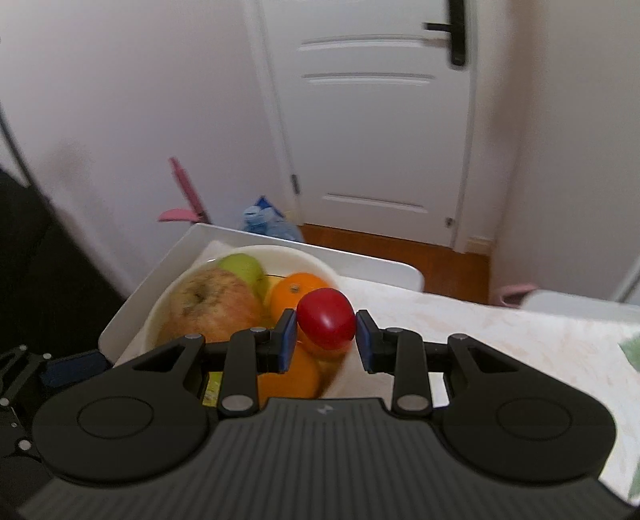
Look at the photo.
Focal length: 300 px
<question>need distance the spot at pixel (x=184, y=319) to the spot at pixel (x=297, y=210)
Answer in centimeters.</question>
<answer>134.4</answer>
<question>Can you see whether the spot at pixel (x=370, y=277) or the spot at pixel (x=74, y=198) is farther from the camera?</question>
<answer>spot at pixel (x=74, y=198)</answer>
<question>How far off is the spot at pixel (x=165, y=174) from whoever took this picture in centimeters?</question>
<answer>78.1</answer>
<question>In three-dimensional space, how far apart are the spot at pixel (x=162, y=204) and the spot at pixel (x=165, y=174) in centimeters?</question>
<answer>9.0</answer>
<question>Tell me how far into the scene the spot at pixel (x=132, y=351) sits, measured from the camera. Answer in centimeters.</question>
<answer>25.2</answer>
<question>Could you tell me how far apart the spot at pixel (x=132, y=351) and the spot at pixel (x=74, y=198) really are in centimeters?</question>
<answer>52.8</answer>
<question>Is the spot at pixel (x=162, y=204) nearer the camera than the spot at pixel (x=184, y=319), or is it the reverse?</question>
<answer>spot at pixel (x=184, y=319)</answer>
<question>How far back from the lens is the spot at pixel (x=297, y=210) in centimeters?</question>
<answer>150.6</answer>
